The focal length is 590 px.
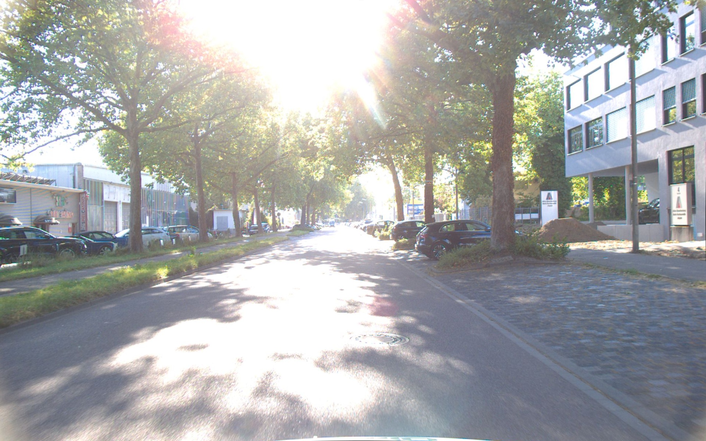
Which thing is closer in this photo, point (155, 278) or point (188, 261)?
point (155, 278)

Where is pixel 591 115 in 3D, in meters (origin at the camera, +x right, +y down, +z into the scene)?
(16.73, -6.92, 42.75)

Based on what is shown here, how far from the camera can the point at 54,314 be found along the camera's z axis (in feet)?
34.4

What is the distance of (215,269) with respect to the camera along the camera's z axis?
20444 mm

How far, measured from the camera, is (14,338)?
838 centimetres

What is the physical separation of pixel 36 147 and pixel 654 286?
27.2m

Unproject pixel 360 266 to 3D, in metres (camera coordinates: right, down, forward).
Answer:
(0.06, 1.55, 19.57)

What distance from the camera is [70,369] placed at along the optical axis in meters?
6.40

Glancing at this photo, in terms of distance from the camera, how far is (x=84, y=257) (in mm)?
23882

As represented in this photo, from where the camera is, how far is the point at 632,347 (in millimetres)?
6774

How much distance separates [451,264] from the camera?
17466mm

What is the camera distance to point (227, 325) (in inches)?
337

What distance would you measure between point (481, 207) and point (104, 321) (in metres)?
49.7

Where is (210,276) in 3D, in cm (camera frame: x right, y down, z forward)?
(-433, 166, 1739)

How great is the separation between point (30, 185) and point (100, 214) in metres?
14.0

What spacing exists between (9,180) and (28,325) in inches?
1530

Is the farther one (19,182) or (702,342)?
(19,182)

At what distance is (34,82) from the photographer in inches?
1071

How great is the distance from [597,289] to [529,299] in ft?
5.34

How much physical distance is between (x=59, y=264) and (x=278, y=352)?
52.0 feet

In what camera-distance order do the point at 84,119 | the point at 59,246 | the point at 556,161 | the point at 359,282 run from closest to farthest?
the point at 359,282
the point at 59,246
the point at 84,119
the point at 556,161

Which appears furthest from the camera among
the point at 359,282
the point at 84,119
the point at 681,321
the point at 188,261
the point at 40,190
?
the point at 40,190

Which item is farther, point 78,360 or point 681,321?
point 681,321
